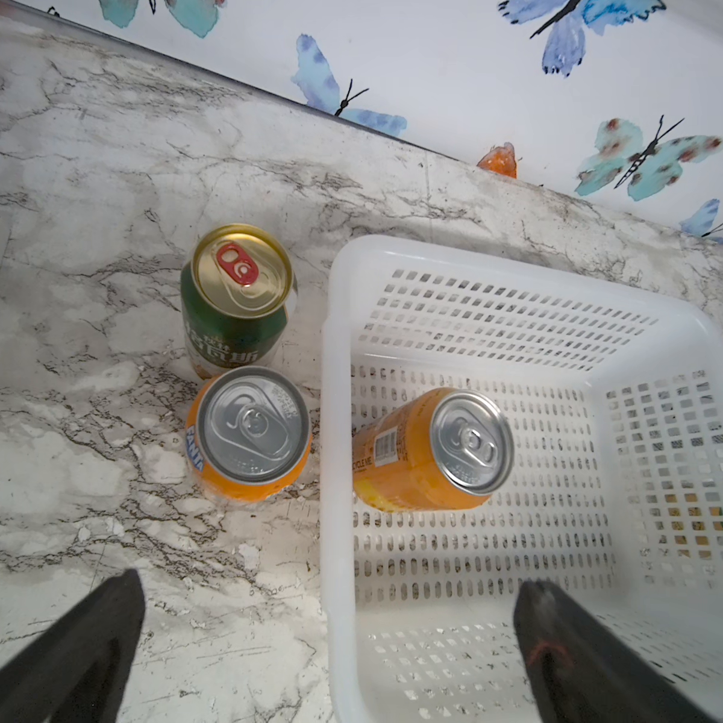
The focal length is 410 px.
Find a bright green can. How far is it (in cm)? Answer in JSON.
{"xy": [240, 287], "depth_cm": 21.3}
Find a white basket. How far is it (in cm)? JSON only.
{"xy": [601, 363], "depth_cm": 38.4}
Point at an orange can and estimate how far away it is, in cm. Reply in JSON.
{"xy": [432, 458], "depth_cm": 21.1}
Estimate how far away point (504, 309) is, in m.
0.318
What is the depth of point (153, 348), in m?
0.301
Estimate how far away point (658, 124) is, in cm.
44.3
